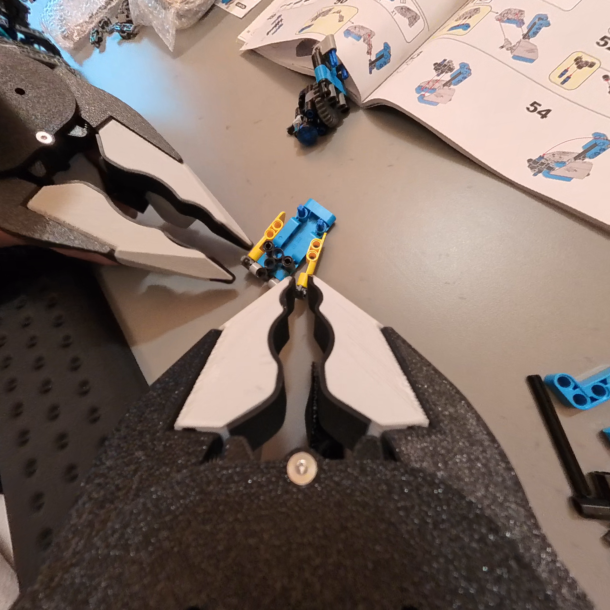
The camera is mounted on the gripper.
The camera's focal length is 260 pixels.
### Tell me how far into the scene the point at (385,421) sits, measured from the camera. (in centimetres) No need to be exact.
6

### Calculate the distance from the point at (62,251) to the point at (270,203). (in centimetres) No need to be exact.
14

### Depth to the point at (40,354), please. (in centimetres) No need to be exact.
19

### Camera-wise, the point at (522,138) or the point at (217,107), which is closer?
point at (522,138)

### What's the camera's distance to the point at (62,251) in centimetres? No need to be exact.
16

